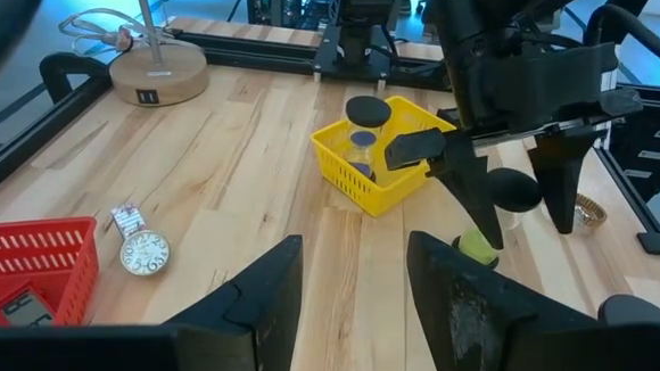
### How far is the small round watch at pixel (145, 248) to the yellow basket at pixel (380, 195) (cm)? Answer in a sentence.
The distance separating the small round watch at pixel (145, 248) and the yellow basket at pixel (380, 195) is roughly 22.3 centimeters.

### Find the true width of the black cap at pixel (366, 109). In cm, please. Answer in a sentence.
The black cap at pixel (366, 109) measures 4.5 centimeters across.

